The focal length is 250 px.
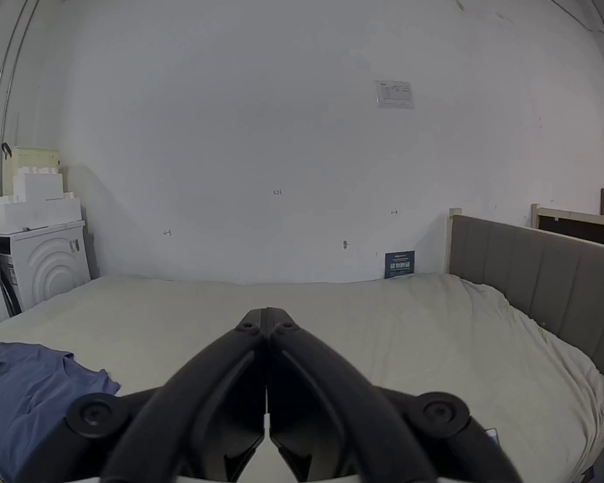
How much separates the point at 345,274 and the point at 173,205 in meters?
1.012

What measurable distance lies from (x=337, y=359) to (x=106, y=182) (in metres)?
1.713

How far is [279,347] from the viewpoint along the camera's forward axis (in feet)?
0.274

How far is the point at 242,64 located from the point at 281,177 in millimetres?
680

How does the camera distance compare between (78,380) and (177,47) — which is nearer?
(78,380)

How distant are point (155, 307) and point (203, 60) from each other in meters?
1.332

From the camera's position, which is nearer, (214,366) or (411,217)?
(214,366)

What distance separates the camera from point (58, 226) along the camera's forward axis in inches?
36.00

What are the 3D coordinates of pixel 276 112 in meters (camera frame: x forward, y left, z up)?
(1.150, 0.117, 0.658)

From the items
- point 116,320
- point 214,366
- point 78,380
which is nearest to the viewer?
point 214,366

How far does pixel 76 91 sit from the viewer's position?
104.6 cm

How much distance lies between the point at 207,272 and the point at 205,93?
100.5cm

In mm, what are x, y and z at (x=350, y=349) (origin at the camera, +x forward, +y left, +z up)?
(680, -146, -315)

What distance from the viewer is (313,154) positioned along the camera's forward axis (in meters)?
1.195

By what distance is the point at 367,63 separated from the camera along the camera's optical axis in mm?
1091

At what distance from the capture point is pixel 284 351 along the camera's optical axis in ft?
0.266

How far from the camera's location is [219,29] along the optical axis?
3.382ft

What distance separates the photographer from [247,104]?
1.137m

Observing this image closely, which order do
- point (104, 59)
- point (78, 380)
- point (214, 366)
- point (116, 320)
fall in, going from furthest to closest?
1. point (104, 59)
2. point (116, 320)
3. point (78, 380)
4. point (214, 366)

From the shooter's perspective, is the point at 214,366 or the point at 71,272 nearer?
the point at 214,366

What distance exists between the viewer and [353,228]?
4.168 ft

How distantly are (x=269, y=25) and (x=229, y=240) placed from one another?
1267mm

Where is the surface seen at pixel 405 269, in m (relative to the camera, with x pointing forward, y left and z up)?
(1.316, -0.579, -0.164)
